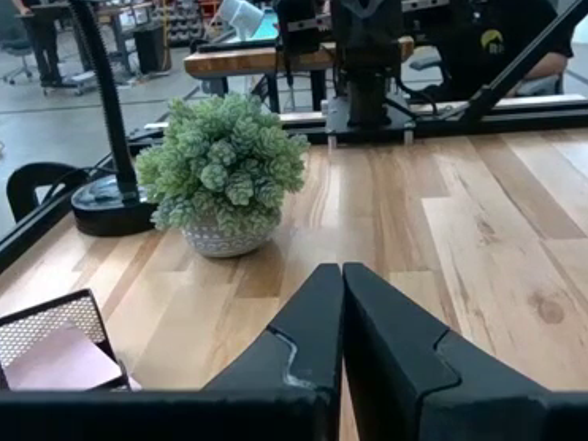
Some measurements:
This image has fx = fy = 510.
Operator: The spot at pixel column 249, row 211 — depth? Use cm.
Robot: 42.6 cm
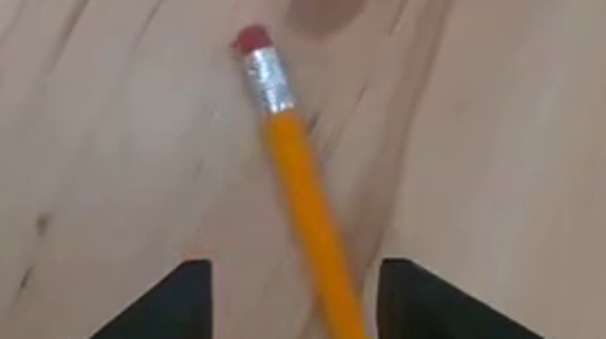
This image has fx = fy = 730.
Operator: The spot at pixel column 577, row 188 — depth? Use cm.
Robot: 19.1 cm
